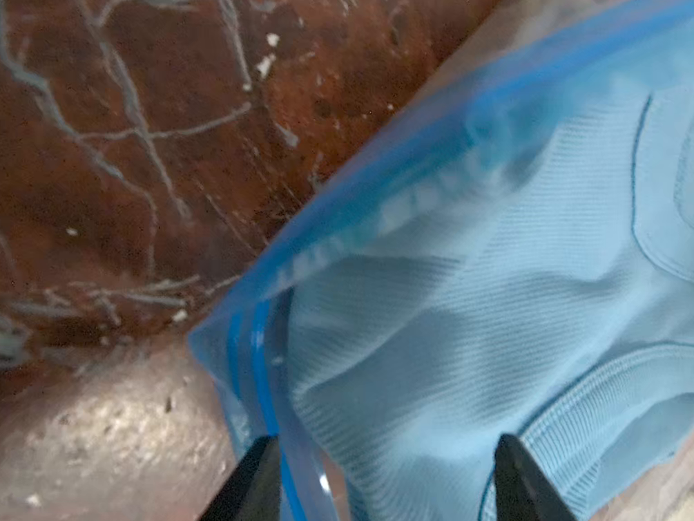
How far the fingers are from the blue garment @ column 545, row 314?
approx. 7.1 centimetres
